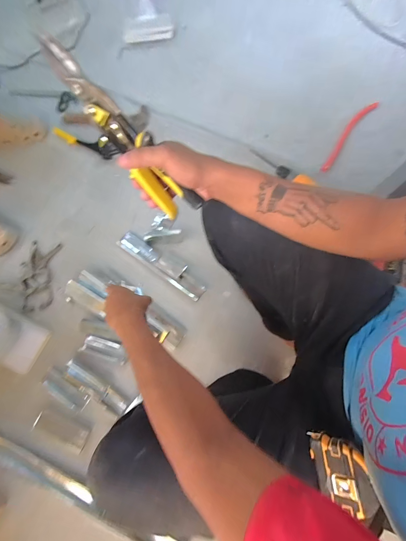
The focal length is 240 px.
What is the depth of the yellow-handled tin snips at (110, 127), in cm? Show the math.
Edges: (38, 41), (202, 204)
Physical size ~ 29.1 cm
Apparent size = sqrt((202 - 38)**2 + (204 - 41)**2) = 231 px
Distance = focal length * physical size / apparent size = 240 * 29.1 / 231 = 30.2 cm
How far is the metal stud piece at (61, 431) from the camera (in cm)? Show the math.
Edges: (38, 415), (87, 441)
Physical size ~ 14.4 cm
Apparent size = sqrt((87 - 38)**2 + (441 - 415)**2) = 55 px
Distance = focal length * physical size / apparent size = 240 * 14.4 / 55 = 62.8 cm
